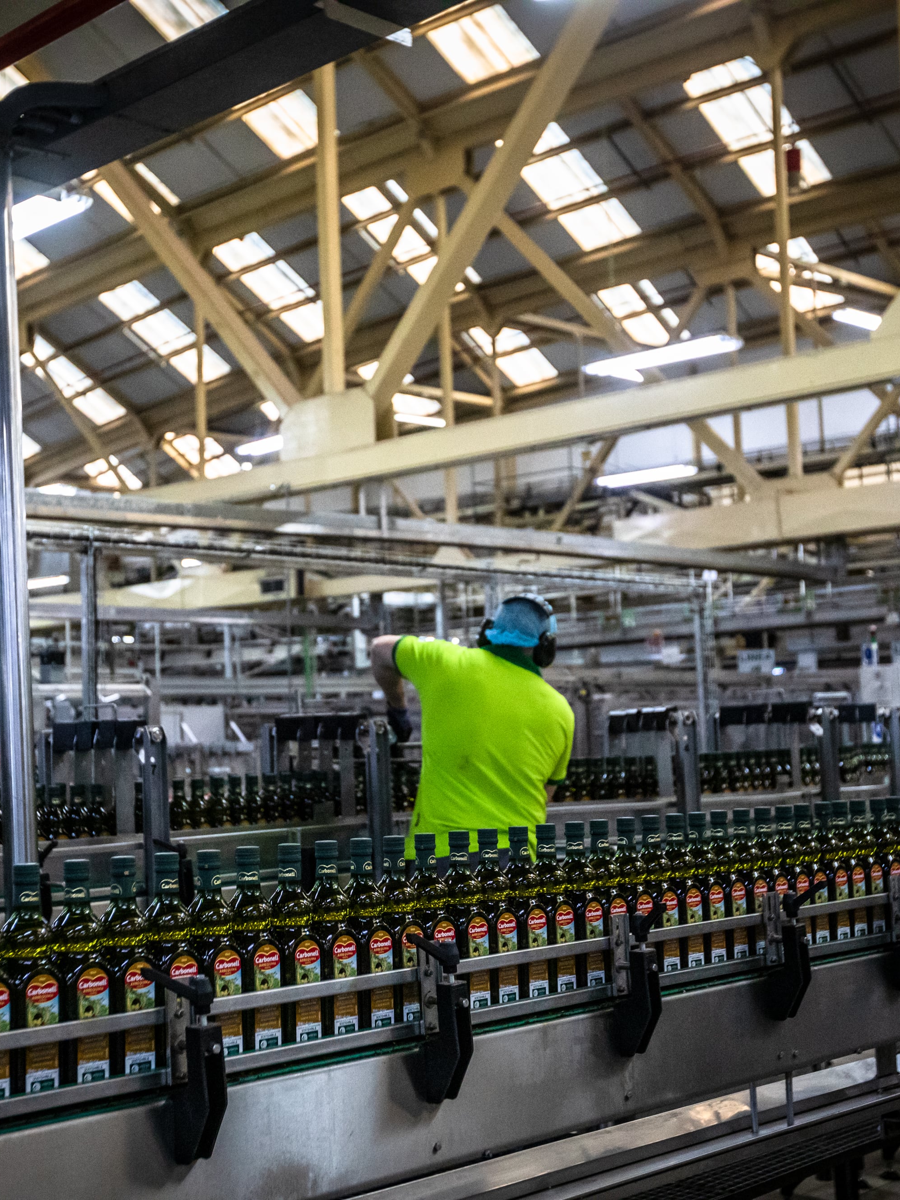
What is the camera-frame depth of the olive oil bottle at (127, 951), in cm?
217.8
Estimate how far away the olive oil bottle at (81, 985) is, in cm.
214.5
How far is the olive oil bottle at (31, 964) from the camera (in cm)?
209.0
